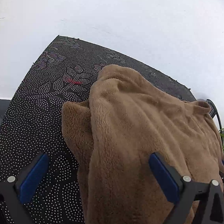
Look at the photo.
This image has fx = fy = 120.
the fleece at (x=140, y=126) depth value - 13.0 cm
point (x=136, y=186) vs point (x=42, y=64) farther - point (x=42, y=64)
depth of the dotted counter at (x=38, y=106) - 14.0 cm
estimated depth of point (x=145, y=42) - 41.9 cm
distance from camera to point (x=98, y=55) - 33.1 cm
